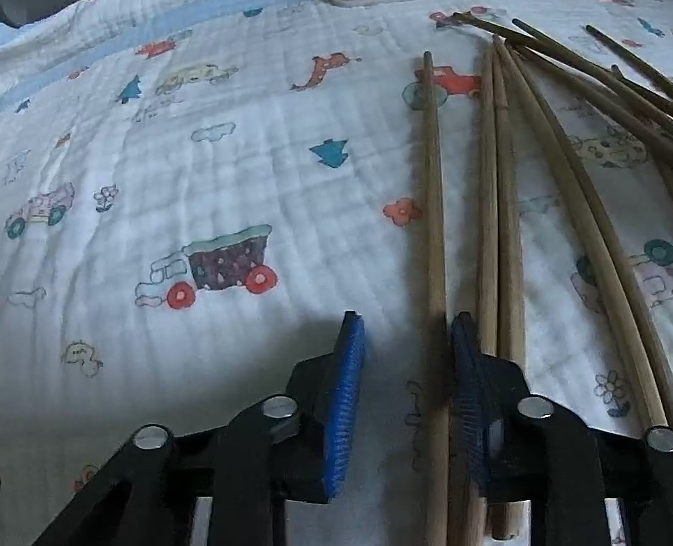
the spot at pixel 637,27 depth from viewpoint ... 9 in
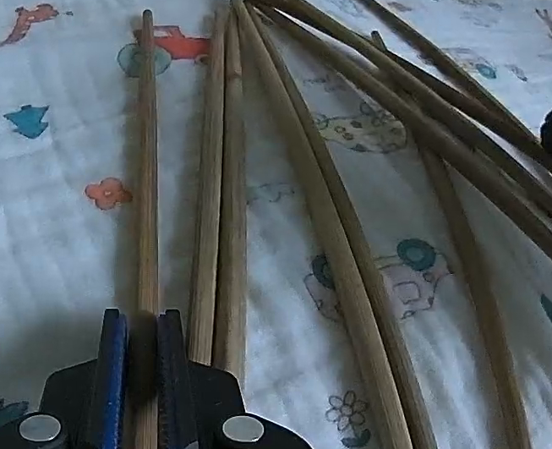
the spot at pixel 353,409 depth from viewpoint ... 5 in
